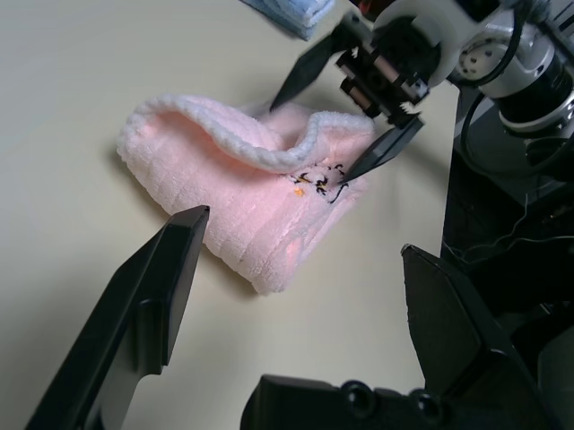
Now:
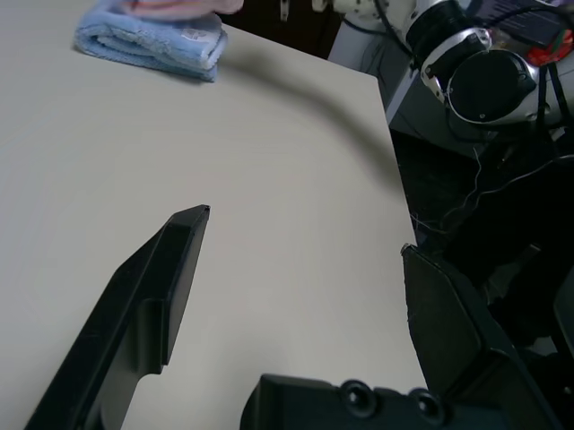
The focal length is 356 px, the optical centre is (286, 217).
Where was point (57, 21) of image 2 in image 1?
out of view
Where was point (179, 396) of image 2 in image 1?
hidden
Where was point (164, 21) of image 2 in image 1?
out of view
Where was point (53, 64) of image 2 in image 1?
out of view
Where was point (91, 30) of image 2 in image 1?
out of view
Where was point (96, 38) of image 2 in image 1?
out of view
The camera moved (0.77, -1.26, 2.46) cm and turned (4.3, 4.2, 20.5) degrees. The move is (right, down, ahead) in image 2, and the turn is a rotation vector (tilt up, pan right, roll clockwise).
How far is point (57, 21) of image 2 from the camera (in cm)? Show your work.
In image 1: out of view, so can't triangulate
Depth by eye ≈ 38.6 cm
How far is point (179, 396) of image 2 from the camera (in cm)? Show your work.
In image 1: hidden, so can't triangulate
Depth by eye ≈ 18.0 cm
